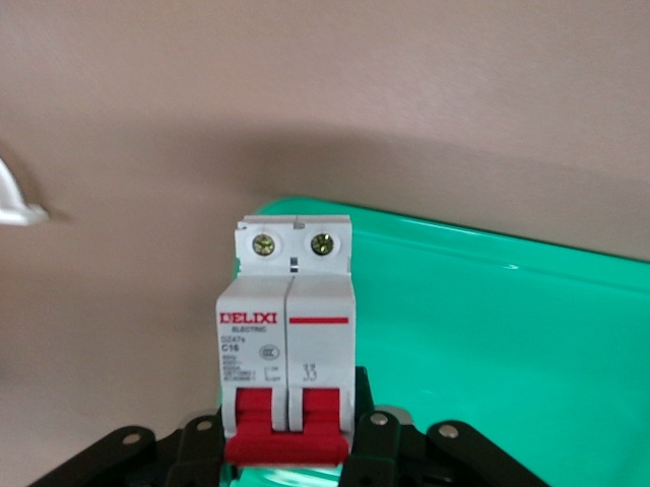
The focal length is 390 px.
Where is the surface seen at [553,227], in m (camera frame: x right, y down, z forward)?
(0.137, -0.011, 0.238)

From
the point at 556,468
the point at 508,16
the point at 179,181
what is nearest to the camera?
the point at 508,16

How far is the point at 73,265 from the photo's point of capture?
27.0 centimetres

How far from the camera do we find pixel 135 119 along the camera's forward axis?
23.7 centimetres

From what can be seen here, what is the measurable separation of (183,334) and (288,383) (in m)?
0.203

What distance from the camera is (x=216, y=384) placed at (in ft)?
0.955

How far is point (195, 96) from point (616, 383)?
1.084 ft

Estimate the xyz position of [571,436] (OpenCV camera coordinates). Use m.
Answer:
(0.175, 0.138, 0.280)

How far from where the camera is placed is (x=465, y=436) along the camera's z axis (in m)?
0.105

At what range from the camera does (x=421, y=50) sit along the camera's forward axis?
214 millimetres

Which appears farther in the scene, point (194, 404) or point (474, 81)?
point (194, 404)

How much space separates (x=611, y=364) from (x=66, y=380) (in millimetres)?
395

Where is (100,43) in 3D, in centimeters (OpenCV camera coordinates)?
(-13.2, -11.7, 22.5)

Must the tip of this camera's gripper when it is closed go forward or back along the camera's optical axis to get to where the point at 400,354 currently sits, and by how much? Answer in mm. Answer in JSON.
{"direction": "forward", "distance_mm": 107}

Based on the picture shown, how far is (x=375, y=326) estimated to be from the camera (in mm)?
265

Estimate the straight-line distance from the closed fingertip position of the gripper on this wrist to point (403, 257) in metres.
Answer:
0.116

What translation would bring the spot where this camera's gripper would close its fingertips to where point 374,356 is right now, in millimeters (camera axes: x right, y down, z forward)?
(43, 18, 109)

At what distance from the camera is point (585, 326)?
0.254 metres

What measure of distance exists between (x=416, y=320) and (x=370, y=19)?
0.183 metres

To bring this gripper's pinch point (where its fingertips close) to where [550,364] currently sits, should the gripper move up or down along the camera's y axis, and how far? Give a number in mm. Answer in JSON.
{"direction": "down", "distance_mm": 21}

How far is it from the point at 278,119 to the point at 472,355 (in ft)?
0.655

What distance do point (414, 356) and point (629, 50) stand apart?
21.5 cm

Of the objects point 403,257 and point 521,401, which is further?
point 521,401

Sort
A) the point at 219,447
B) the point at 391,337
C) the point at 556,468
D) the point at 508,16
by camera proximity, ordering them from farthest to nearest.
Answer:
the point at 556,468
the point at 391,337
the point at 508,16
the point at 219,447

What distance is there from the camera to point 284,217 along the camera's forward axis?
0.416ft

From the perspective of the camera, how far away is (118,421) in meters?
0.309

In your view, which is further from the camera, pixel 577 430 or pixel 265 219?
pixel 577 430
